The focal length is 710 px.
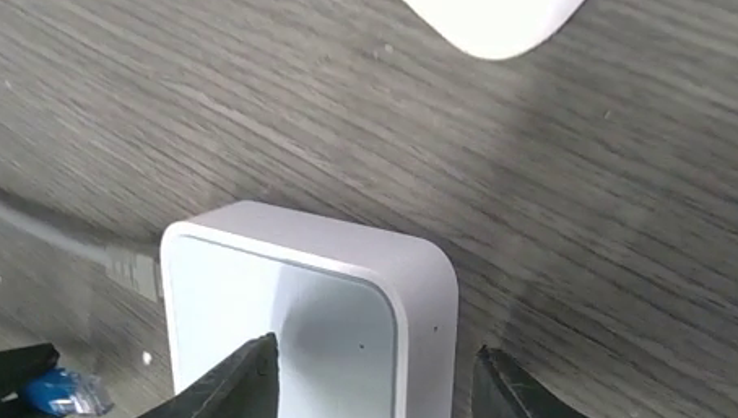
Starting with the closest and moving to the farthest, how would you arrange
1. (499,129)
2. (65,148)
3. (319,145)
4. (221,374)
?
(221,374) → (499,129) → (319,145) → (65,148)

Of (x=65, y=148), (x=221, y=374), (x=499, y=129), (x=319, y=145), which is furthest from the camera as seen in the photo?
(x=65, y=148)

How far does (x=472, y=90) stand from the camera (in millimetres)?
139

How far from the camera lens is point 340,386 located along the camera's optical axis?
0.145 meters

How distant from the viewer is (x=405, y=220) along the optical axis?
0.508ft

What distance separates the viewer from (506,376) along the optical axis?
11.5 cm

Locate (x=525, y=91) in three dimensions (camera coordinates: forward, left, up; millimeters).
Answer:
(133, -29, 22)

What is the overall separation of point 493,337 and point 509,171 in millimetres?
37

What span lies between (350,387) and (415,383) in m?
0.014

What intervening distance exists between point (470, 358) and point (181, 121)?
0.316 ft

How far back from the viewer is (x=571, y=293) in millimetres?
137

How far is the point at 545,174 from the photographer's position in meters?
0.135

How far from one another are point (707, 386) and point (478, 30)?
0.258ft

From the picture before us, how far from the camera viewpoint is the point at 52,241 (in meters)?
0.234

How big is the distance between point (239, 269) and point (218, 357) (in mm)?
26

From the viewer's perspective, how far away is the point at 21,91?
0.222 metres

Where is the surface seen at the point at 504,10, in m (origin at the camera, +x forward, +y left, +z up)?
(0.131, -0.025, 0.036)

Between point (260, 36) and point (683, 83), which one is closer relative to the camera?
point (683, 83)

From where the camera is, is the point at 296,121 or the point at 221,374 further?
the point at 296,121

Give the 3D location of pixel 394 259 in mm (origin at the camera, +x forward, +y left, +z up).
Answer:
(141, -5, -10)

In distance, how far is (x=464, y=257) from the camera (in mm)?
149

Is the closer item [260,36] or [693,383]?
[693,383]
